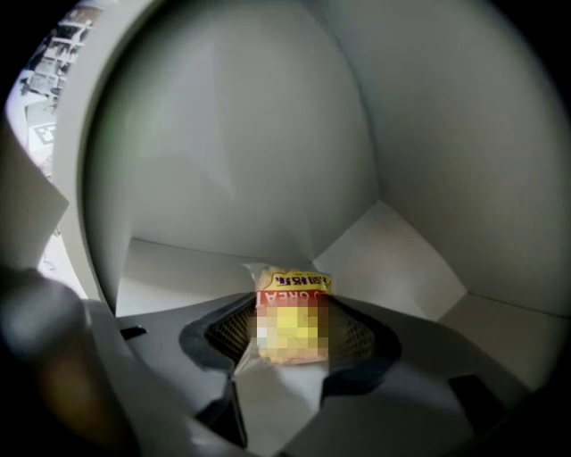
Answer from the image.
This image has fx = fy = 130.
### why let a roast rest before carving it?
Resting helps the meat hold on to its juices when it's cut.

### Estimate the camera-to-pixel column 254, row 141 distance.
9.3 cm

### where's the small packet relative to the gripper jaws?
It's between the two dark gripper jaws.

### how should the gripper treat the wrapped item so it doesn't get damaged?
light squeeze, don't crush it

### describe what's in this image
A fisheye view from a gripper shows a small red and yellow packet, partly pixelated, between dark jaws against plain grey-white surfaces.

